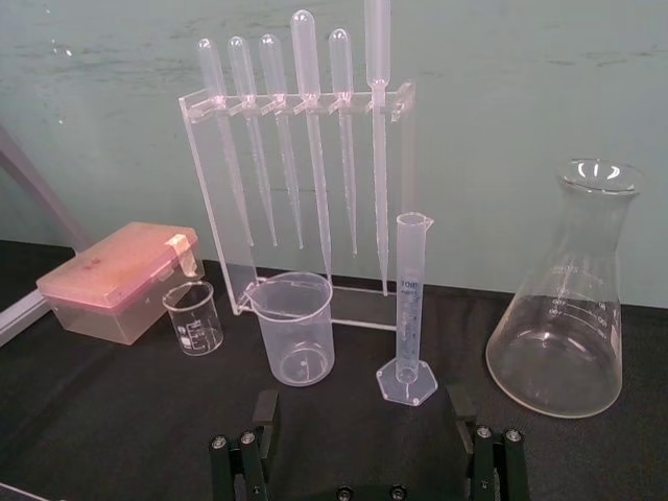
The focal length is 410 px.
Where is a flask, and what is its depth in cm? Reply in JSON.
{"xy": [559, 334], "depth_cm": 26.4}
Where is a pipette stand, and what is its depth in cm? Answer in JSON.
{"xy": [231, 193], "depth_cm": 33.1}
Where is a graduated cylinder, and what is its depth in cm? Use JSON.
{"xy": [410, 303], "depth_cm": 25.2}
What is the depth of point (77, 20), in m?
0.632
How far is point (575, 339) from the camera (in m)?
0.260
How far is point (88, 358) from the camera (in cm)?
34.0
